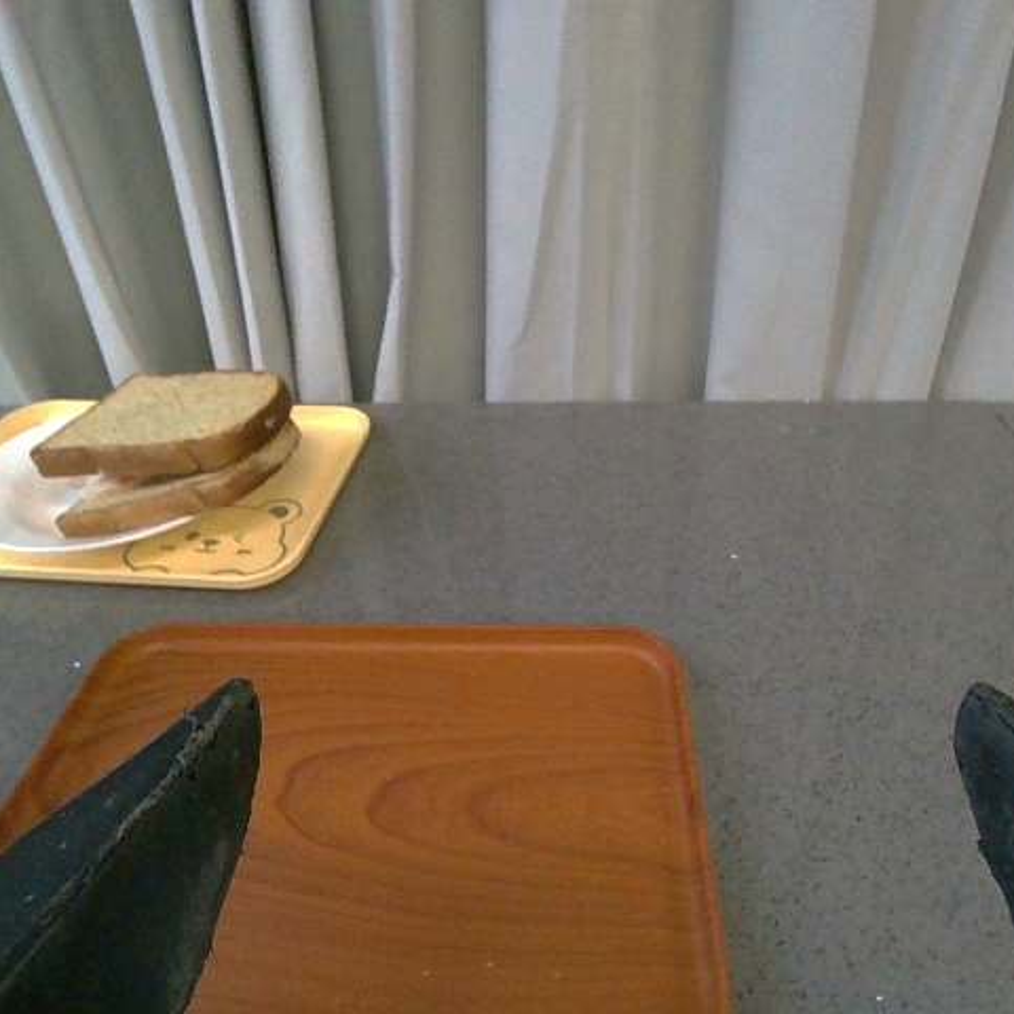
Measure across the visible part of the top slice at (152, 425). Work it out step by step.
Physical size ≈ 15.0 cm
Edge pixels: (58, 430), (286, 419)
Apparent size = sqrt((286 - 58)^2 + (430 - 419)^2) = 228 px
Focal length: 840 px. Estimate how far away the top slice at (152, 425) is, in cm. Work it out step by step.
Distance = focal length * physical size / apparent size = 840 * 15.0 / 228 = 55.3 cm
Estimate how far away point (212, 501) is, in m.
0.517
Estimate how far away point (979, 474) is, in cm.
60.4
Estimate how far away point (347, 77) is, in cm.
57.7
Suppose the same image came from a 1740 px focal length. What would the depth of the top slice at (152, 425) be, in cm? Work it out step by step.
Distance = focal length * physical size / apparent size = 1740 * 15.0 / 228 = 114.5 cm
